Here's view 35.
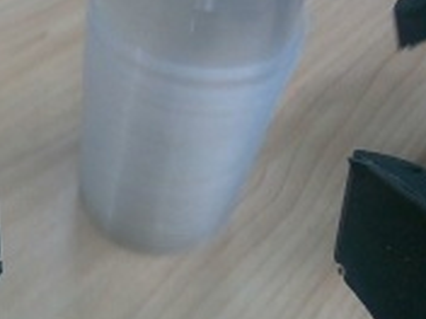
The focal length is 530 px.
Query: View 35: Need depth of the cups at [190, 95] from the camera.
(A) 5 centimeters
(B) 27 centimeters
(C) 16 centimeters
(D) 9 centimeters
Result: C
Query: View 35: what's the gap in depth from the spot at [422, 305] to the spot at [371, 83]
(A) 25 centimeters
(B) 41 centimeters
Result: A
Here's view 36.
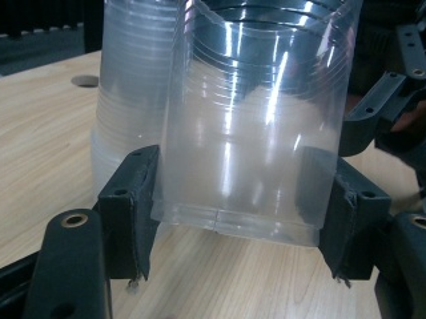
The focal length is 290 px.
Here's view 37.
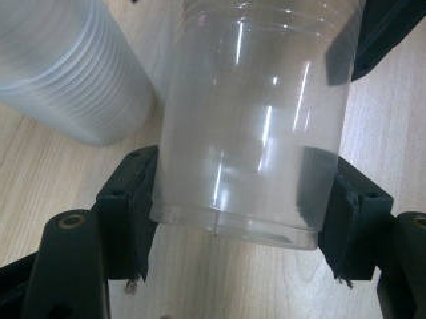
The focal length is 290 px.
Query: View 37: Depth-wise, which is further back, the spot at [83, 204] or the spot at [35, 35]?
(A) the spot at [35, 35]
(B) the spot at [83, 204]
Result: B
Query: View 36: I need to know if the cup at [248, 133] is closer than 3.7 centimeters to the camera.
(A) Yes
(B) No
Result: B
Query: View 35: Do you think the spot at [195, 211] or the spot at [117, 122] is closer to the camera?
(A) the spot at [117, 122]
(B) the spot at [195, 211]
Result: A
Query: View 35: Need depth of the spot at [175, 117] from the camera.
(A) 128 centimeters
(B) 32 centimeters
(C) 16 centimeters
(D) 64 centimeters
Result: C
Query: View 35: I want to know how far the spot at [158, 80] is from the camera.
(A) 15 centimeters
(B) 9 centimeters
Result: A
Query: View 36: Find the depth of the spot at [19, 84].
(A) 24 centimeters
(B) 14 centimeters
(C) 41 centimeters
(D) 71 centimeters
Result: C
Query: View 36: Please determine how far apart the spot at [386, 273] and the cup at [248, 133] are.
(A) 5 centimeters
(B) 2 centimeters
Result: A
